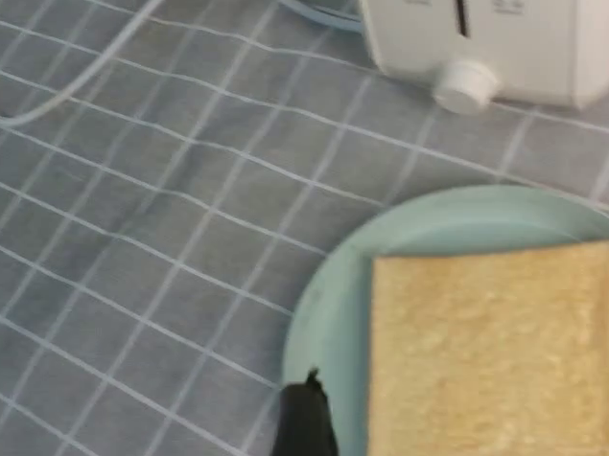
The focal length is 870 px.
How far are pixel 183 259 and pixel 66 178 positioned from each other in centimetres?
11.9

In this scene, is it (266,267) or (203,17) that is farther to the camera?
(203,17)

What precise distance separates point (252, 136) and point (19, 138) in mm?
183

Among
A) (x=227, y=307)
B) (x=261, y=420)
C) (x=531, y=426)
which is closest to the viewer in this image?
(x=531, y=426)

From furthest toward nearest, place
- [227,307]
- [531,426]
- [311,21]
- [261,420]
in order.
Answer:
[311,21] → [227,307] → [261,420] → [531,426]

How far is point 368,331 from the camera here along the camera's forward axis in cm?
45.6

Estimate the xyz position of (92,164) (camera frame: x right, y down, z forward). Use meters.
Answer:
(-0.142, -0.043, 0.575)

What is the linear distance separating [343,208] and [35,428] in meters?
0.219

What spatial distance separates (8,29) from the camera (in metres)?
0.666

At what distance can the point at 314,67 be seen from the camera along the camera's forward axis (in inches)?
21.73

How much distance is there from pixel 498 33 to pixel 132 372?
0.265m

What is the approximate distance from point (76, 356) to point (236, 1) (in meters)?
0.268

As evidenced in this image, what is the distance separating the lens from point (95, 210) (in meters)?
0.555

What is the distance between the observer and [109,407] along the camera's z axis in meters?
0.483

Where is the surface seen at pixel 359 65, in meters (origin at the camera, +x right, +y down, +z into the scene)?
(0.033, -0.099, 0.540)

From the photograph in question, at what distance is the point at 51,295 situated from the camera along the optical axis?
0.530 metres

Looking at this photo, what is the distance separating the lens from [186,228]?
0.525 metres

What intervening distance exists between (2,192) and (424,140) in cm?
29.0

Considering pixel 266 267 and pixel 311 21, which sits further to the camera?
pixel 311 21

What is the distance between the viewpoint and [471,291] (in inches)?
16.60

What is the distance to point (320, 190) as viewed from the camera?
1.681ft

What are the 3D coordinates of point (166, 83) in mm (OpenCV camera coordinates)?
(-94, -99, 587)

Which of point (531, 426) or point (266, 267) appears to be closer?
point (531, 426)
